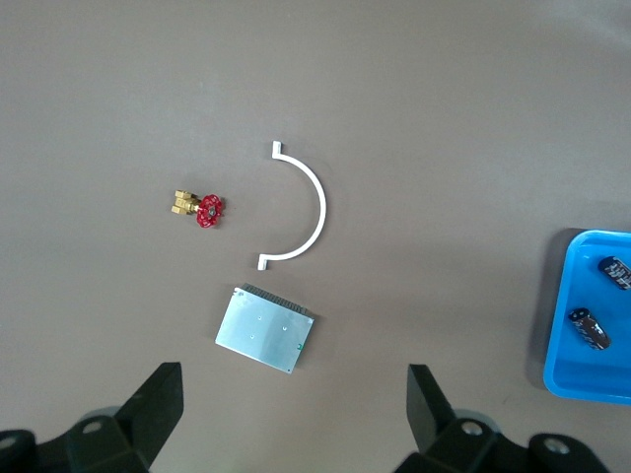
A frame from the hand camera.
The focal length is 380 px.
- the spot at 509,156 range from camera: 572 millimetres
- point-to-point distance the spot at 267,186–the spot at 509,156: 370 millimetres
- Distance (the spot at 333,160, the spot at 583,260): 413 millimetres
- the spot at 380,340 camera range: 620 millimetres
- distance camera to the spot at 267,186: 596 millimetres
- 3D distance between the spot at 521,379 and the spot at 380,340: 239 millimetres
